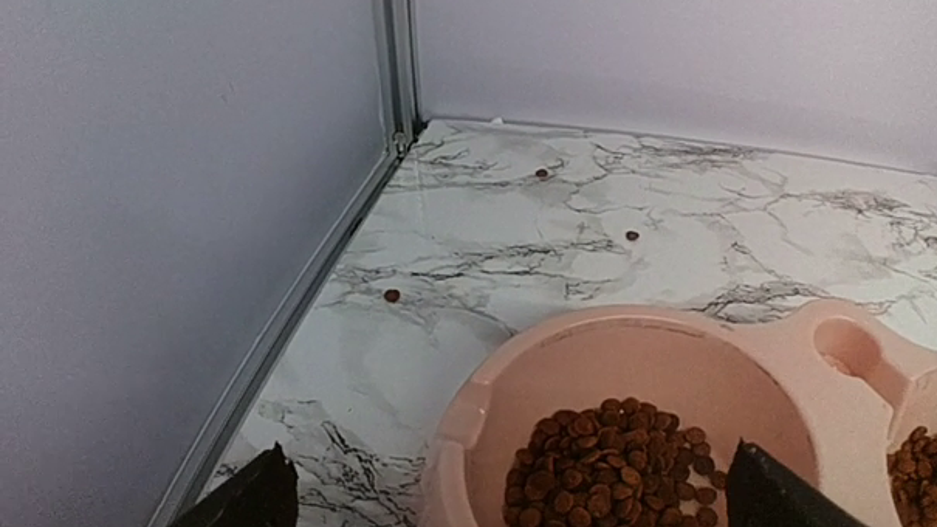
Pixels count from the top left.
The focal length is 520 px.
**Question:** What's the fingertip-to-target distance if the target is the pink double bowl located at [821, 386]? I need it in mm.
**Answer:** ~142 millimeters.

